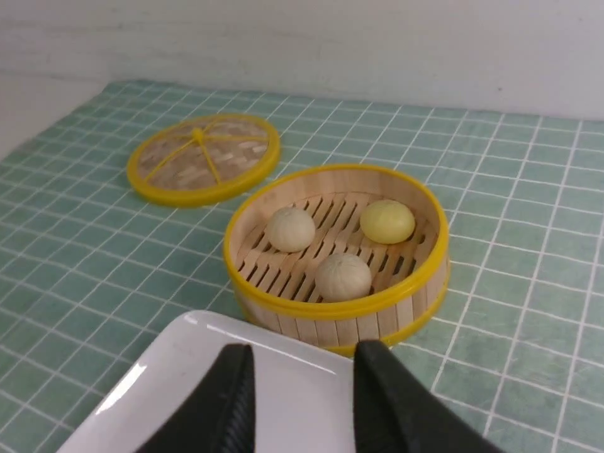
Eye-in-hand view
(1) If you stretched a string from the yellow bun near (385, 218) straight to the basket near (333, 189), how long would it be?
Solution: It comes to 10.6 cm.
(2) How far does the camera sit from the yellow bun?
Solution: The camera is 56.1 cm from the yellow bun.
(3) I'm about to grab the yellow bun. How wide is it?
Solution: Looks like 5.4 cm.
